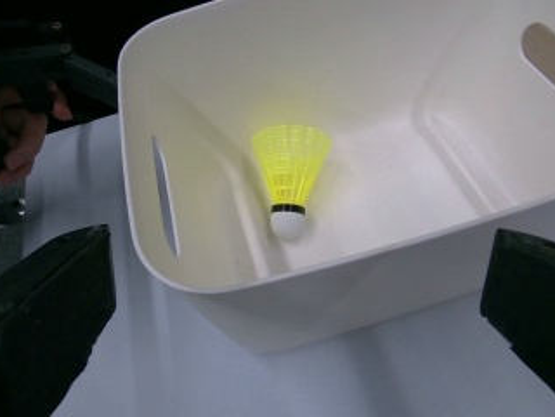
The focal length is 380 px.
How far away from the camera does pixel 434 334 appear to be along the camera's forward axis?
25.8cm

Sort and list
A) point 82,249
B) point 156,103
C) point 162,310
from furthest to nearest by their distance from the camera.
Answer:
point 162,310 > point 156,103 > point 82,249

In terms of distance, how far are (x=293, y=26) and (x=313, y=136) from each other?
83 mm

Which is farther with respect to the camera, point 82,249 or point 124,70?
point 124,70

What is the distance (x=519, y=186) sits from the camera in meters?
0.289

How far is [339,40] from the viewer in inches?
10.95

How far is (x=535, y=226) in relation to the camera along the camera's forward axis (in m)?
0.162

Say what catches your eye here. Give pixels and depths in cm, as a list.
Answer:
- yellow shuttlecock (290, 174): 29.5 cm

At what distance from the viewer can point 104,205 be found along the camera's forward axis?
0.338 m

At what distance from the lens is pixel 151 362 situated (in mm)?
265

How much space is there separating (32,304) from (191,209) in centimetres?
20.1

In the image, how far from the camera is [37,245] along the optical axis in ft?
1.052

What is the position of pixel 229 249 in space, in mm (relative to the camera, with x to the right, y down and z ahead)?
(-38, 32, 298)

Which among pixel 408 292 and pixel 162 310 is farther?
pixel 162 310

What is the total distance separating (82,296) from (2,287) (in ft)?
0.051

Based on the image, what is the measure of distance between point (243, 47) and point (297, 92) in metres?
0.063

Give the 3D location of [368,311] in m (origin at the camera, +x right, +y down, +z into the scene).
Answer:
(0.049, 0.056, 0.208)

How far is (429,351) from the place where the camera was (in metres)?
0.252
